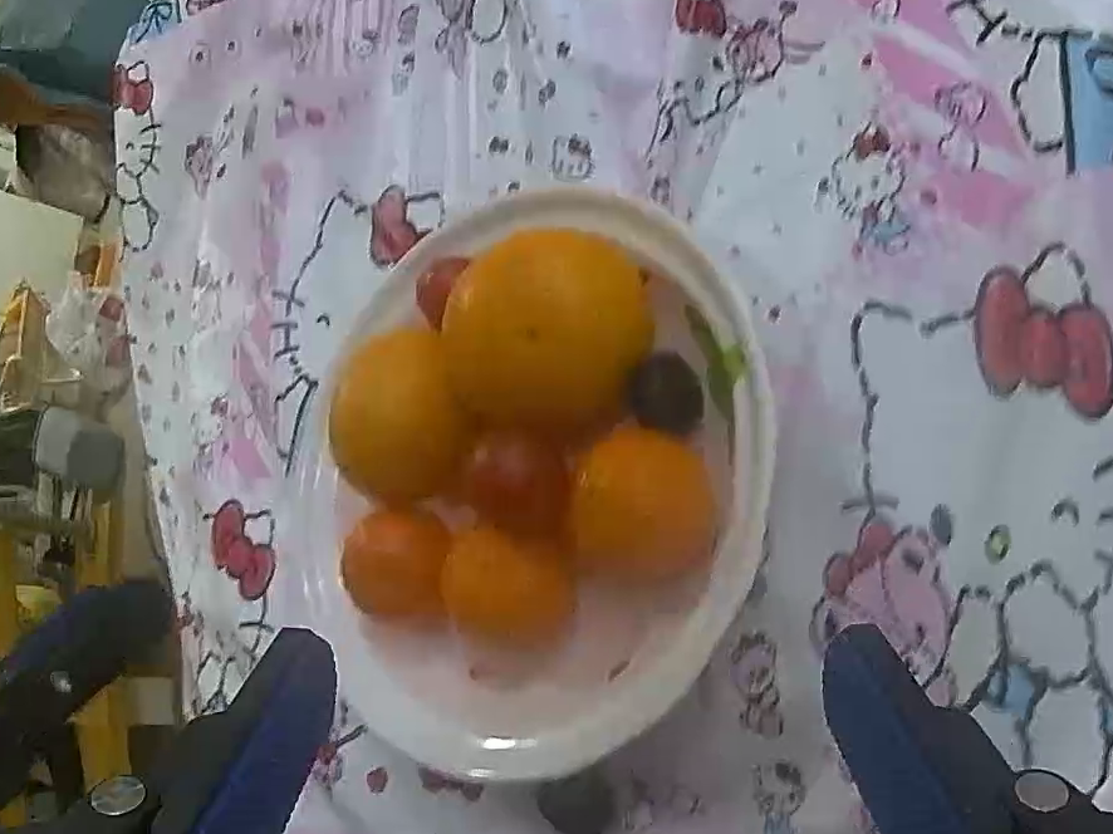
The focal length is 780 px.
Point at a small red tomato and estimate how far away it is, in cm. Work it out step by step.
Position in the image: (515, 475)
Opposite edges: (504, 528), (528, 433)
Span in pixels = √((528 - 504)² + (528 - 433)²) = 98 px
Real span ≈ 2.9 cm
Depth = focal length × real span / span in pixels = 780 × 2.9 / 98 = 23.1 cm
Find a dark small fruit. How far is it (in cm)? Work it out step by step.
Position in the image: (668, 401)
Opposite edges: (629, 382), (704, 401)
Span in pixels = √((704 - 629)² + (401 - 382)²) = 77 px
Real span ≈ 2.2 cm
Depth = focal length × real span / span in pixels = 780 × 2.2 / 77 = 22.3 cm
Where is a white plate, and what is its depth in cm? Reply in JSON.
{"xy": [472, 712], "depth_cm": 24.4}
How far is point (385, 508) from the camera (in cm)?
26.1
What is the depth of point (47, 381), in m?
1.72
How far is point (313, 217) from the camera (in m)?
0.36
